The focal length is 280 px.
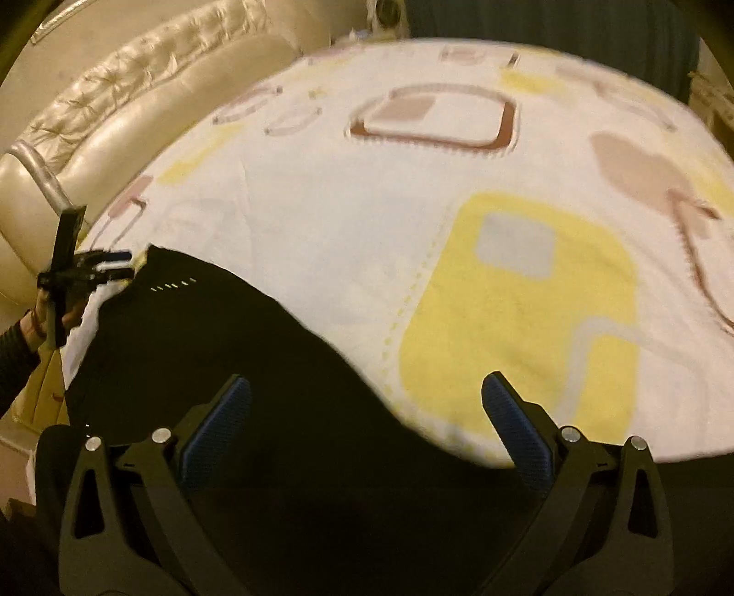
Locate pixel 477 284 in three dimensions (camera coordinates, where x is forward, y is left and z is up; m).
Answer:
(0.181, -0.075, 0.008)

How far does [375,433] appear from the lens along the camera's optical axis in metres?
0.142

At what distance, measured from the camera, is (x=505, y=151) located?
25.5cm

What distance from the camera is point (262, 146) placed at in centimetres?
41.1

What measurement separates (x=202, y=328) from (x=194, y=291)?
2.11 inches

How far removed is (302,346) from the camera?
0.599ft

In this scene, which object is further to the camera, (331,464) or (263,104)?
(263,104)

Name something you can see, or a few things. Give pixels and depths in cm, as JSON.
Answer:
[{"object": "pants", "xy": [230, 339], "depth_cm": 19.2}]

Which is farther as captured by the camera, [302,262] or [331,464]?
[302,262]

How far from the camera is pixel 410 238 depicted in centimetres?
21.7

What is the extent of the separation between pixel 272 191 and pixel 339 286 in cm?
18.3

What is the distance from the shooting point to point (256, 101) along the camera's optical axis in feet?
2.242

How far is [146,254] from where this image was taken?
31.3cm

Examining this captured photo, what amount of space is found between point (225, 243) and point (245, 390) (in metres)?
0.226

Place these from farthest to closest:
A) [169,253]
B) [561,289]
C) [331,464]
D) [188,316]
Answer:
[169,253]
[188,316]
[561,289]
[331,464]

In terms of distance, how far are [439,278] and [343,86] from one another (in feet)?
1.934

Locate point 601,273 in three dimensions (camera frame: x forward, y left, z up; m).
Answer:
(0.157, -0.176, 0.017)

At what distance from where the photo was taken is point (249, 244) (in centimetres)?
26.5
